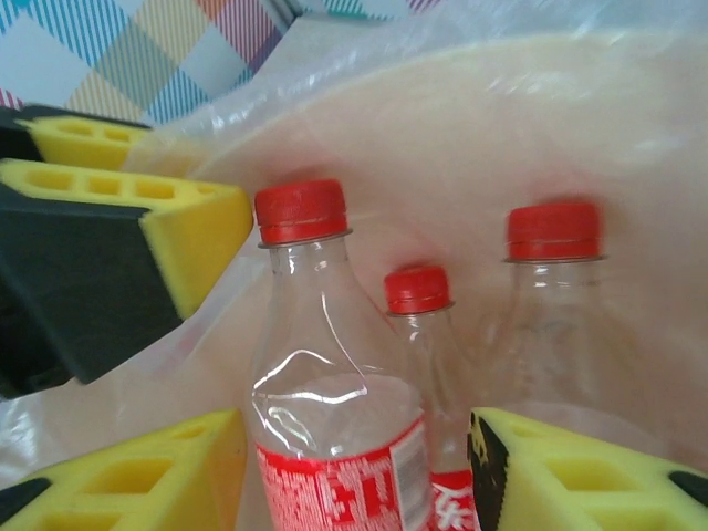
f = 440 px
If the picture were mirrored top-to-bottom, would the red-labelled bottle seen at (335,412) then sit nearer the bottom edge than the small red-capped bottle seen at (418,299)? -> No.
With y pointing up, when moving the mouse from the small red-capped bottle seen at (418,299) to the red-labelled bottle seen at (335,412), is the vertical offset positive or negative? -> Negative.
